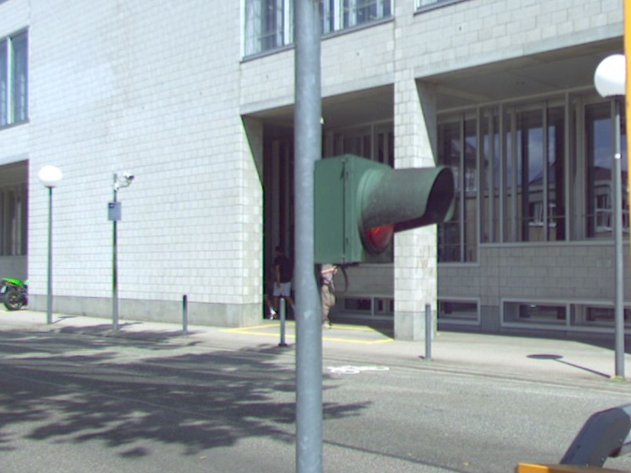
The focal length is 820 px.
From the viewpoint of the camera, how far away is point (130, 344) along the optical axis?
15.8 meters

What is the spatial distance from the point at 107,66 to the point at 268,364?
1432cm

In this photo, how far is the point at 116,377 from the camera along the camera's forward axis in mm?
10460

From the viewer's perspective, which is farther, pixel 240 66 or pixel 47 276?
pixel 47 276

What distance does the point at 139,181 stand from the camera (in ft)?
73.5

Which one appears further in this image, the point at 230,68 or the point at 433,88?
the point at 230,68

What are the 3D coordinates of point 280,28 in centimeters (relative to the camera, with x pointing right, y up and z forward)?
(-9, 54, 224)

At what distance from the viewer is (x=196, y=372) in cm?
1086

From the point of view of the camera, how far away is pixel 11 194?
37.8m

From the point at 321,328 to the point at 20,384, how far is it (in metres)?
8.83

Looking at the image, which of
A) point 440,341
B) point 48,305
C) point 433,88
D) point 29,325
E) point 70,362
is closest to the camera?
point 70,362

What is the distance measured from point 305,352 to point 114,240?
1127 centimetres

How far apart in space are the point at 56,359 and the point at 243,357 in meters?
2.73

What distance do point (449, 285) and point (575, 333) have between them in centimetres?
323

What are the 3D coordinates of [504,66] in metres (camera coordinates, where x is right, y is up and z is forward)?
(3.31, 2.89, 14.14)

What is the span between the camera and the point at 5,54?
2910 cm

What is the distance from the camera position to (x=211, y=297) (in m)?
19.8

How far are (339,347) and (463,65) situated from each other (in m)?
5.22

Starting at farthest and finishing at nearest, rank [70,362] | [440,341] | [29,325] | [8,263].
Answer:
[8,263]
[29,325]
[440,341]
[70,362]

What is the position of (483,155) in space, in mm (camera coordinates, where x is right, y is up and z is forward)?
(3581, 1664, 17150)

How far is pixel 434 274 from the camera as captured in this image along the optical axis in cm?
1527

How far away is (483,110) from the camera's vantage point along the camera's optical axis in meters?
17.4

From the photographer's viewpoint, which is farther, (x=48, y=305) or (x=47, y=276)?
(x=48, y=305)
